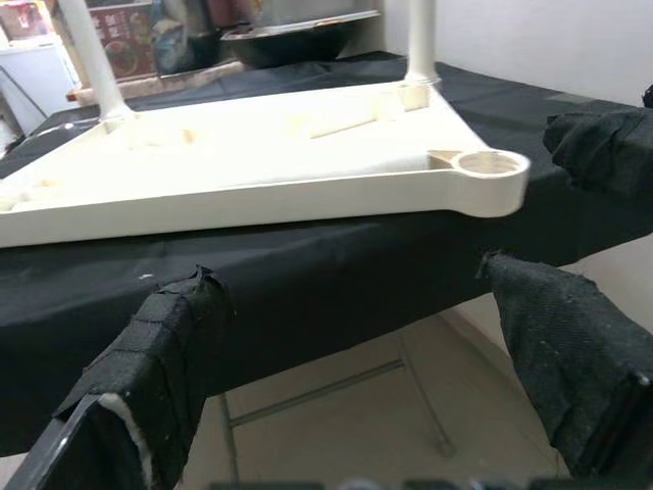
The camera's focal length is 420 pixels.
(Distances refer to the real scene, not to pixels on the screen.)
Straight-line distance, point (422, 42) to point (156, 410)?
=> It comes to 23.4 inches.
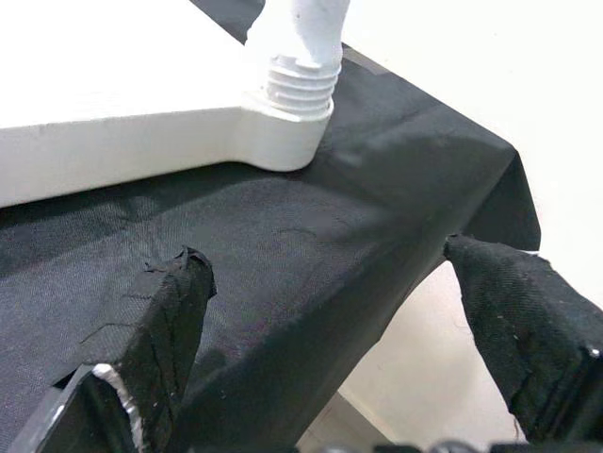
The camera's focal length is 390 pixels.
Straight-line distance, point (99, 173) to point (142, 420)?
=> It comes to 5.2 inches.
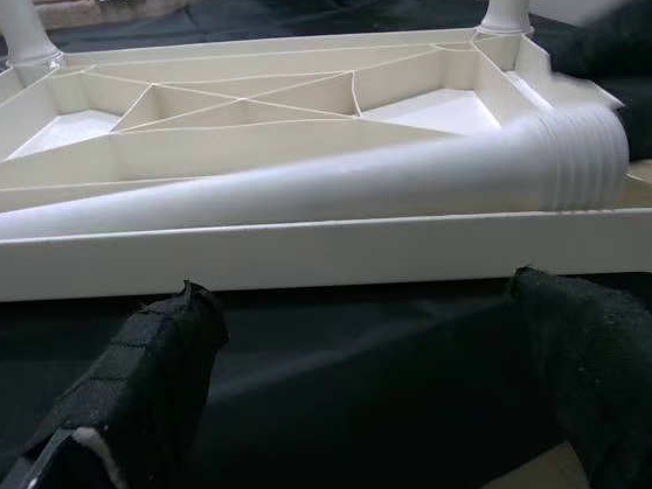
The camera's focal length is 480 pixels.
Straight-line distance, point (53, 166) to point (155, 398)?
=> It comes to 9.9 inches.
